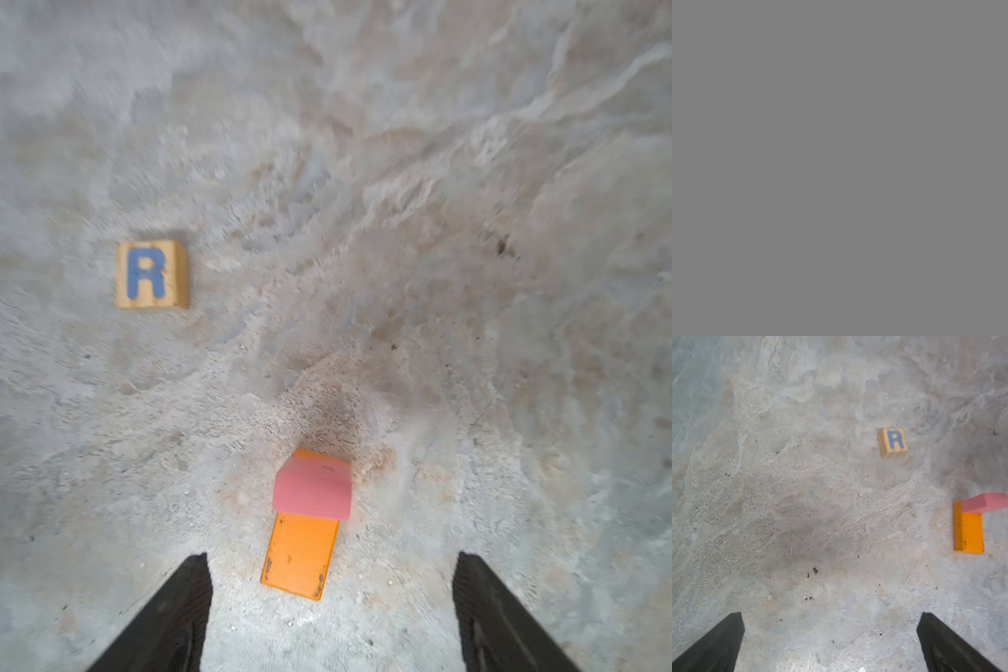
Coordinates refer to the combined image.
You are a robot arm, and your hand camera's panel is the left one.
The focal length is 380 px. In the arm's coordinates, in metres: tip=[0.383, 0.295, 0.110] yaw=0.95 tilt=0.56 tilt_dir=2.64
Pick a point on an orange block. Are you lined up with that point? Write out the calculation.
Orange block: pixel (301, 556)
Spot straight below the gripper: (335, 518)
Offset right in the picture ≈ -0.018 m
Offset up in the picture ≈ -0.025 m
Picture right, in the arm's axes = (cos(yaw), sin(yaw)) = (cos(0.95), sin(0.95)) = (0.582, 0.813)
Picture up, in the arm's axes = (-sin(yaw), cos(yaw)) = (-0.813, 0.582)
Move = offset right * picture right + offset up * picture up = -0.018 * (0.582, 0.813) + (-0.025) * (-0.813, 0.582) = (0.010, -0.029) m
Goal = tip + move = (0.383, 0.295) + (0.010, -0.029) = (0.393, 0.266) m
Distance to move = sqrt(0.010^2 + (-0.029)^2) = 0.031 m
Lined up (within 0.02 m)? 0.031 >= 0.02, so no
